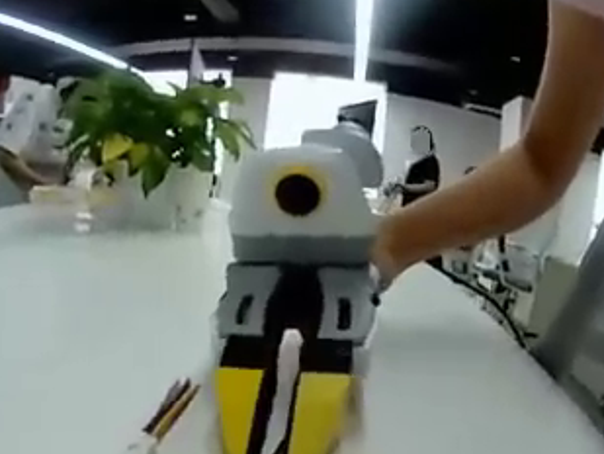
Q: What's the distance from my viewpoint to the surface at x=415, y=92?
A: 550.6 cm
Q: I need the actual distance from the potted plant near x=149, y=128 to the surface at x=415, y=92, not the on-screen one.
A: 547.1 cm
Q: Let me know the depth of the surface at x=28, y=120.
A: 130.8 cm
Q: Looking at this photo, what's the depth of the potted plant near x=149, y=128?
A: 67.7 cm
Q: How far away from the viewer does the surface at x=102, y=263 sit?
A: 43.5 cm
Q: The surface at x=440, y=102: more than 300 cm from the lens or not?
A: yes
